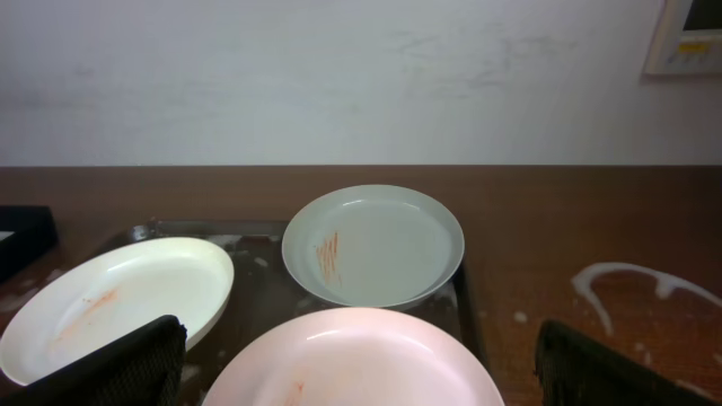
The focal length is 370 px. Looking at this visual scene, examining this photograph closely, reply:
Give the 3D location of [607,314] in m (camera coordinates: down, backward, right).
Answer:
(0.099, -0.319, 0.220)

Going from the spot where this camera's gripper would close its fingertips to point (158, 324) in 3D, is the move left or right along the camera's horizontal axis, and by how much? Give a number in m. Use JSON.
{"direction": "left", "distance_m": 0.046}

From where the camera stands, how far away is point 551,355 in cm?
8.7

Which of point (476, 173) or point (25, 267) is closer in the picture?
point (25, 267)

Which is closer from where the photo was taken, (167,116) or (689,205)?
(689,205)

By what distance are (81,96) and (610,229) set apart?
0.83 meters

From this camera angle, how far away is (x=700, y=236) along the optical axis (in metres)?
0.41

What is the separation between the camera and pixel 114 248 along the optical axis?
438mm

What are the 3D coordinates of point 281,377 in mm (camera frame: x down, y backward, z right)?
(130, -271, -57)

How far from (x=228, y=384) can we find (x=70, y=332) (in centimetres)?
18.6

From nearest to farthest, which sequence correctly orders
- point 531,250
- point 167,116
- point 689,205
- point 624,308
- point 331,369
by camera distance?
point 331,369, point 624,308, point 531,250, point 689,205, point 167,116

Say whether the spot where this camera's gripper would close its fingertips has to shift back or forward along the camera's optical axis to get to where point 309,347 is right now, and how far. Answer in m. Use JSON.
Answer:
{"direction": "forward", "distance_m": 0.195}

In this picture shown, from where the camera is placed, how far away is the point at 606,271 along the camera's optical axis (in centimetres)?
36.8

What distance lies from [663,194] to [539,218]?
0.20 meters

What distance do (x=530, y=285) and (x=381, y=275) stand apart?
5.71 inches

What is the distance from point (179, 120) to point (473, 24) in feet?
1.63

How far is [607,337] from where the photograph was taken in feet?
0.98

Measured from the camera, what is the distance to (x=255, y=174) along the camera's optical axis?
2.037 ft

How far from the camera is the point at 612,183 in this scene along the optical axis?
535 millimetres

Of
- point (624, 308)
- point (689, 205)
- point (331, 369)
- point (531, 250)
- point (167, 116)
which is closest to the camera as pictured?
point (331, 369)

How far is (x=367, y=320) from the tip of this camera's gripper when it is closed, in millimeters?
213

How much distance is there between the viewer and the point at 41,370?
0.29m

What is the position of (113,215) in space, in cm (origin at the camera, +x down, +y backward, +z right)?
(2.0, -52.0, -35.0)

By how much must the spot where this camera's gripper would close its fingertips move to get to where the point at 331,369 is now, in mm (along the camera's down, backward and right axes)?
(93, -184, -20)

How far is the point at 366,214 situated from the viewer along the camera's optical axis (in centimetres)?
44.4

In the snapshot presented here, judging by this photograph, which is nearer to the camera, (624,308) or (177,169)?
(624,308)

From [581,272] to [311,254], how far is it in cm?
27.7
